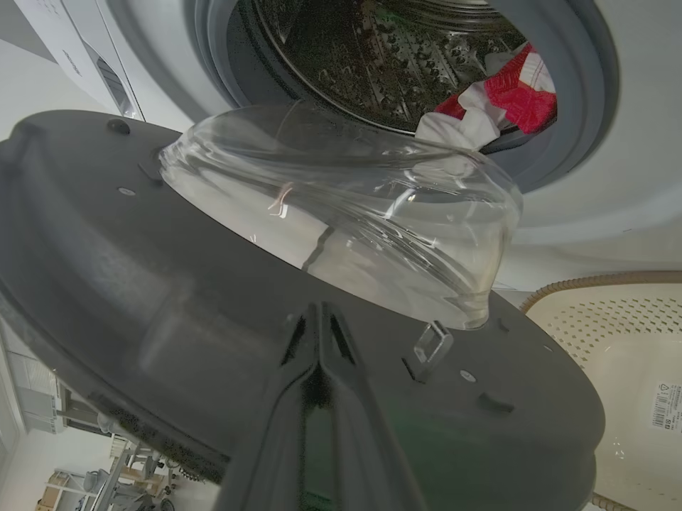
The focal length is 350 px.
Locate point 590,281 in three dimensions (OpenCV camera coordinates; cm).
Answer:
(30.5, 3.2, 45.2)

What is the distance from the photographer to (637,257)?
1.233 ft

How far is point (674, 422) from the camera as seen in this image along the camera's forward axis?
42.6 centimetres

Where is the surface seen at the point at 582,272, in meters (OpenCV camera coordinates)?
(0.315, 0.023, 0.482)

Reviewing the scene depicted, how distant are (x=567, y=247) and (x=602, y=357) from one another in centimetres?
22.5

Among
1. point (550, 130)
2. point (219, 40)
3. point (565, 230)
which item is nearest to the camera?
point (219, 40)

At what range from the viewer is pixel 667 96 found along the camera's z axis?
0.673ft

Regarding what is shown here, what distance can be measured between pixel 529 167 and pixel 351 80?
278 mm

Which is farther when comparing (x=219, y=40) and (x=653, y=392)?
(x=653, y=392)

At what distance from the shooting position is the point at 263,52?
0.36 meters

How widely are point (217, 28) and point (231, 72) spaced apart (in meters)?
0.06

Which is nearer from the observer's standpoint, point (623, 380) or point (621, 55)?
point (621, 55)

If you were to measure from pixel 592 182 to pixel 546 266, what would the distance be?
0.23 m

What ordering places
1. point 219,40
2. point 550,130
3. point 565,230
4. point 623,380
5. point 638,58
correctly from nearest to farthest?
point 638,58
point 219,40
point 550,130
point 565,230
point 623,380

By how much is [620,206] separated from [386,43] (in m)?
0.40

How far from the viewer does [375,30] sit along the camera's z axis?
21.38 inches

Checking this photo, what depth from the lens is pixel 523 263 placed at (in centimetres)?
54.3

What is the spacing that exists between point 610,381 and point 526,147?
0.37 metres

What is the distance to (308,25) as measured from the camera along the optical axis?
43.7 cm

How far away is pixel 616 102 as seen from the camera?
0.735ft

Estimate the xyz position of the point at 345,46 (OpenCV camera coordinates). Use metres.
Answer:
(0.007, -0.299, 0.497)

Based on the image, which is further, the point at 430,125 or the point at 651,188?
the point at 430,125

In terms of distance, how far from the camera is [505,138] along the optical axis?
39.4cm
